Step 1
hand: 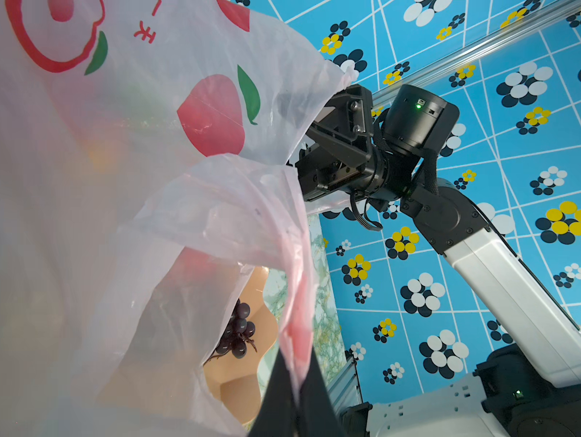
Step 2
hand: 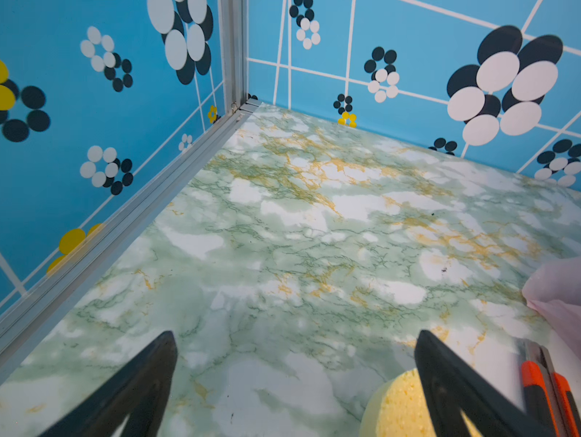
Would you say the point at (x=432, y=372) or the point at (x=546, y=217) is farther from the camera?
The point at (x=546, y=217), it's more distant.
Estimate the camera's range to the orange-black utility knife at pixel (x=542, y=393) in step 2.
Roughly 19.3 cm from the viewpoint.
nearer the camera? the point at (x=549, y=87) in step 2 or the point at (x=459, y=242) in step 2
The point at (x=459, y=242) in step 2 is nearer.
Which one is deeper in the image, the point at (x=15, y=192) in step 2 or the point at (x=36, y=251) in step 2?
That would be the point at (x=36, y=251) in step 2.
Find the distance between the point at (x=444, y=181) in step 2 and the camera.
I'd estimate 37.7 cm.
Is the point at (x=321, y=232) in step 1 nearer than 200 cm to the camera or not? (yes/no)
Yes.
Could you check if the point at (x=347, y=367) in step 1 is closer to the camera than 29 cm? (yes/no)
No.
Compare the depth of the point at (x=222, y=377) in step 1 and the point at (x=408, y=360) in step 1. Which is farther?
Farther: the point at (x=408, y=360) in step 1
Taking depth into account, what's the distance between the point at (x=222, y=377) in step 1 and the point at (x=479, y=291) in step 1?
I get 33.0 cm.
